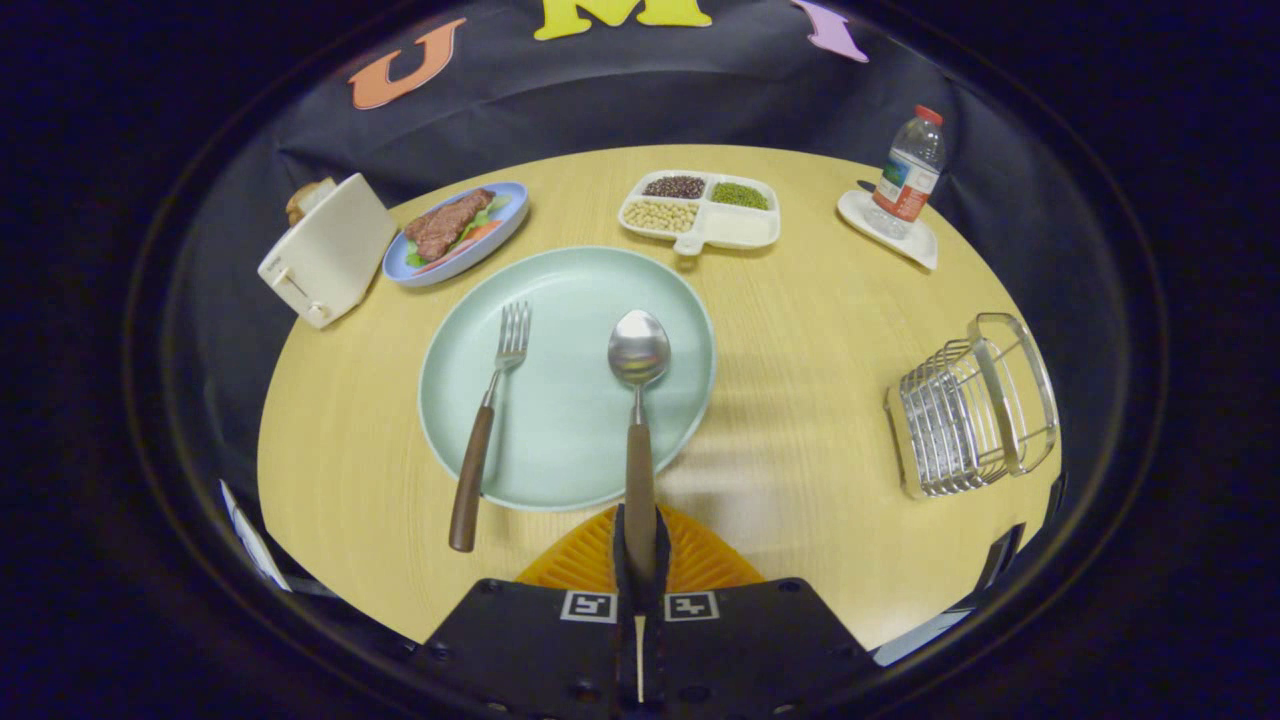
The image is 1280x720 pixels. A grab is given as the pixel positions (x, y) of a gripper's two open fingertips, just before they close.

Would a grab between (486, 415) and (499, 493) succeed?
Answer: No

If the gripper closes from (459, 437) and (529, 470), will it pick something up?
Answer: Yes

